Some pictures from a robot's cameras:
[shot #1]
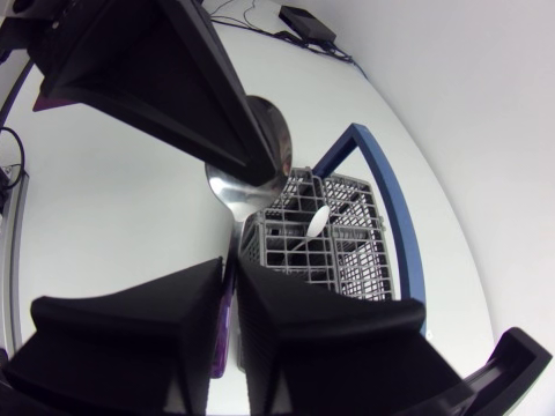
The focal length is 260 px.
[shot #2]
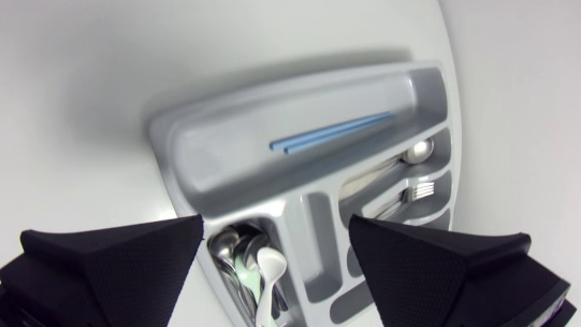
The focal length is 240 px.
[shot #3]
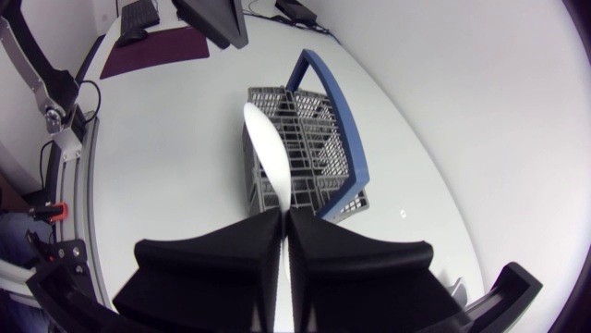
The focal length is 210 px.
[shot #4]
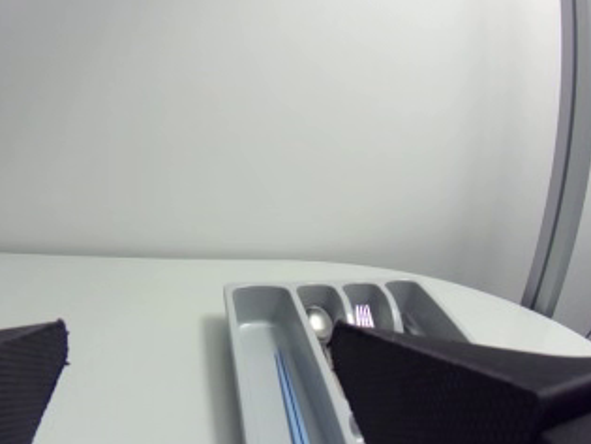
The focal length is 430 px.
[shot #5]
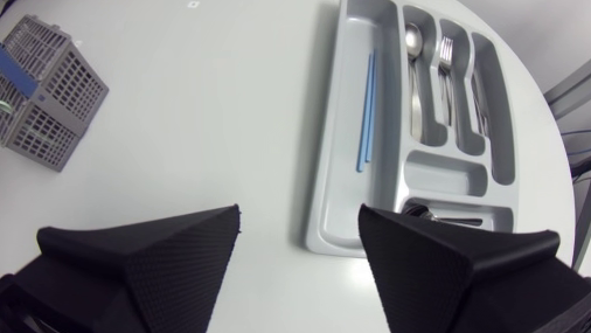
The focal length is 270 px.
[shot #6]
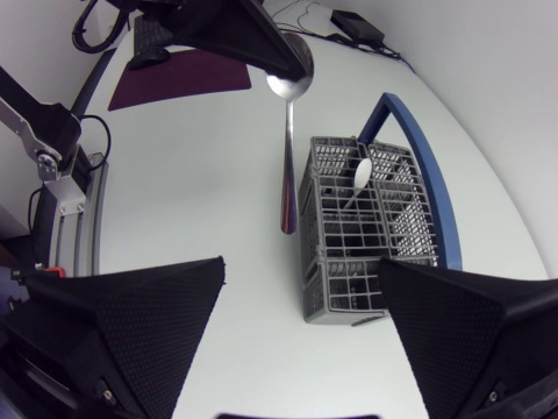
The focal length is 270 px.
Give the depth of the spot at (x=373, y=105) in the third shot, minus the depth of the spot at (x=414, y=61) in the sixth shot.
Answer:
-10.1 cm
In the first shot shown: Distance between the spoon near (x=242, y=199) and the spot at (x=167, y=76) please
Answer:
5.1 cm
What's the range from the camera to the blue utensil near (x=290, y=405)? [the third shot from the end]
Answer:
41.3 cm
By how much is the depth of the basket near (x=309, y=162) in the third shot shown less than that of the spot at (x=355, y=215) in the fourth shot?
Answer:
53.2 cm
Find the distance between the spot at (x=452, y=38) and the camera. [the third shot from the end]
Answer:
73.8 cm
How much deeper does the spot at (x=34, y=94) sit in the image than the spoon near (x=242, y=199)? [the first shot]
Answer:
24.6 cm
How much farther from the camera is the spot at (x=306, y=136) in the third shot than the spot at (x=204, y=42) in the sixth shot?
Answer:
17.5 cm
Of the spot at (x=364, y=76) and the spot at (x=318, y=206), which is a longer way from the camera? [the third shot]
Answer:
the spot at (x=364, y=76)
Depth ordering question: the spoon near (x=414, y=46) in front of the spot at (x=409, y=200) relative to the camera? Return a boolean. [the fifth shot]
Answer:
false
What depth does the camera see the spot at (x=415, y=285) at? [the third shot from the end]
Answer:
59.9 cm
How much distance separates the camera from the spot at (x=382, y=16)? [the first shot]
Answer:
61.4 cm
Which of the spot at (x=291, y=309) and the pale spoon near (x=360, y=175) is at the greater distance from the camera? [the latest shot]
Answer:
the spot at (x=291, y=309)
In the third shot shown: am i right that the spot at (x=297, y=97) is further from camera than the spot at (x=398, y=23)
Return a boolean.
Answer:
false
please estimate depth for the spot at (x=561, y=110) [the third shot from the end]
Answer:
59.4 cm
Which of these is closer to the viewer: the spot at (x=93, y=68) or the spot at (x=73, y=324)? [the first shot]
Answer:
the spot at (x=73, y=324)
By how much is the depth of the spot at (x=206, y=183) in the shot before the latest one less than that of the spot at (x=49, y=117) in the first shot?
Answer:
5.4 cm
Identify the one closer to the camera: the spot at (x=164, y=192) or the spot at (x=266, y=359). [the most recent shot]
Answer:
the spot at (x=266, y=359)
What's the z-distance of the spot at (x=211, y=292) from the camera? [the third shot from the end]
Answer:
64.7 cm
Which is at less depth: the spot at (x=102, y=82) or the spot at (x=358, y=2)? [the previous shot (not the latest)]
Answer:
the spot at (x=102, y=82)
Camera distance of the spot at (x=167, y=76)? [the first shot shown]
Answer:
6.8 cm
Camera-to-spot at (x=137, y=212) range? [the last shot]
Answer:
37.7 cm
